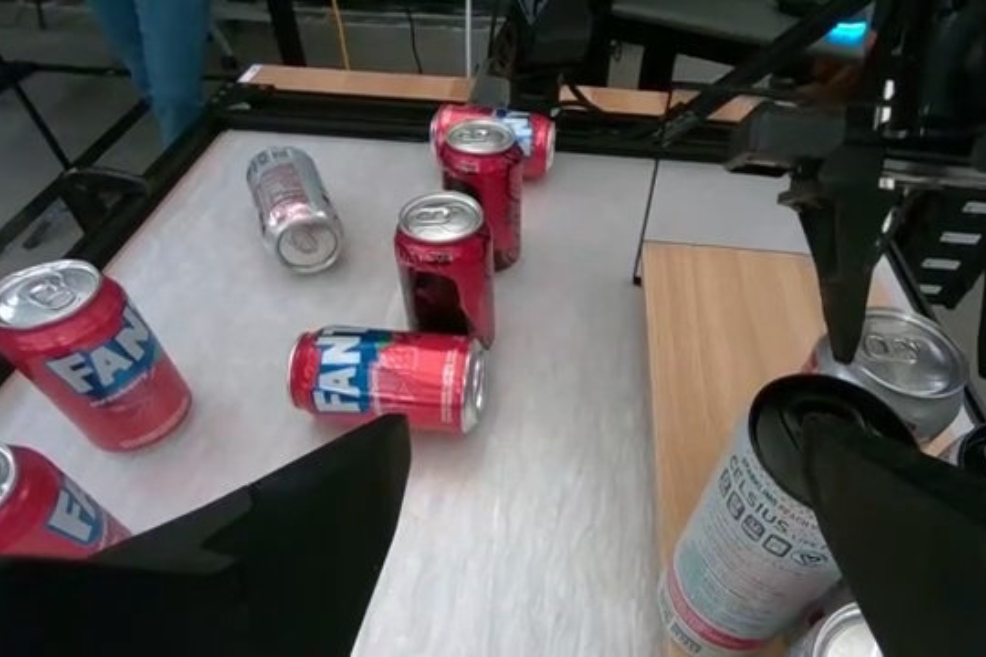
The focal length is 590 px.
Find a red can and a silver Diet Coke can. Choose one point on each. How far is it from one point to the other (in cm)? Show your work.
Red can: at (72, 334), depth ≈ 31.4 cm
Silver Diet Coke can: at (749, 572), depth ≈ 21.0 cm
Offset across the image ≈ 33.8 cm
Depth offset = 31.4 − 21.0 = 10.4 cm
Distance = √(offset across the image² + depth offset²) = √(33.8² + 10.4²) = 35.4 cm
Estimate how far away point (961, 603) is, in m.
0.070
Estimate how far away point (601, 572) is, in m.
0.355
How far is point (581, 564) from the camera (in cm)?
35.7
